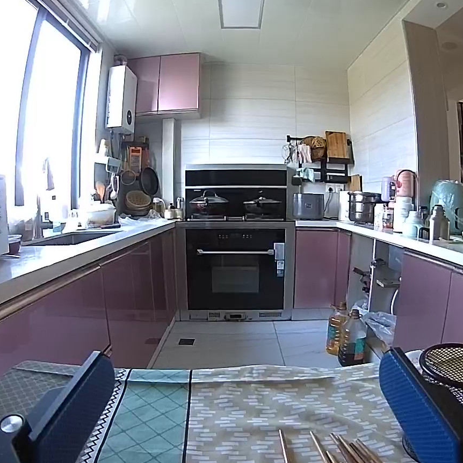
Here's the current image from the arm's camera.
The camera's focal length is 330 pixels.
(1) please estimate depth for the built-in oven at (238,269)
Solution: 2.516 m.
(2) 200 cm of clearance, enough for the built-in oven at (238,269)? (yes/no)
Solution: Yes.
